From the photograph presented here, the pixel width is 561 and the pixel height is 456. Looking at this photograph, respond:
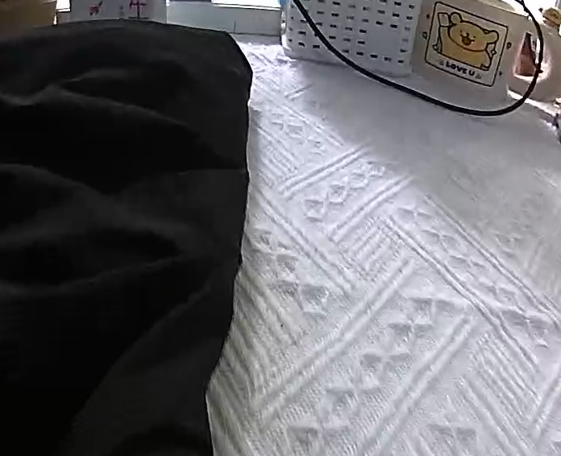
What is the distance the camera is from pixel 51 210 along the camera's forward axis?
0.151 meters

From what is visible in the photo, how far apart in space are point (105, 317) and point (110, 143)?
0.078m

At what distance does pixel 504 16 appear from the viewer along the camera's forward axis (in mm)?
329

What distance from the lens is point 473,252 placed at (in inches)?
8.15

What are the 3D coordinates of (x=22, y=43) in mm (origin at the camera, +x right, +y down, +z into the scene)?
(-117, -99, 209)

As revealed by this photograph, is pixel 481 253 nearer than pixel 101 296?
No

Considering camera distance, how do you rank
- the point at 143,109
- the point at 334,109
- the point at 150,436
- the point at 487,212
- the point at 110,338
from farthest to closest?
1. the point at 334,109
2. the point at 487,212
3. the point at 143,109
4. the point at 110,338
5. the point at 150,436

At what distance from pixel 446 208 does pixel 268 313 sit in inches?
4.59

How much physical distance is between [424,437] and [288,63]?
11.27 inches

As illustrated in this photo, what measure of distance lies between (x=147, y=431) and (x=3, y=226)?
0.091 meters

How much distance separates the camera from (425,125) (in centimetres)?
30.3

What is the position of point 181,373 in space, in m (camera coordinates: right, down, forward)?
(-0.025, 0.036, 0.119)

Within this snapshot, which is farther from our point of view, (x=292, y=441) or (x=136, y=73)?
(x=136, y=73)

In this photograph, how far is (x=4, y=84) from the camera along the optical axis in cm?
19.1

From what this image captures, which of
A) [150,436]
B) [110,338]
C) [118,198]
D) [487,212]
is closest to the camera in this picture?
[150,436]

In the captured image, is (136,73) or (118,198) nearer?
(118,198)

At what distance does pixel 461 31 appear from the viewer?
1.123ft

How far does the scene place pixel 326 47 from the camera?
0.355 meters

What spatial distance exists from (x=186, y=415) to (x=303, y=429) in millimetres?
37

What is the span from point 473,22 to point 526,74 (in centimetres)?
9.3

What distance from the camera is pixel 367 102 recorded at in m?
0.314

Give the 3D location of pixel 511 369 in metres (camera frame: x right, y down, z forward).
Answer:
(0.084, 0.044, 0.159)

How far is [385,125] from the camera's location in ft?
0.952
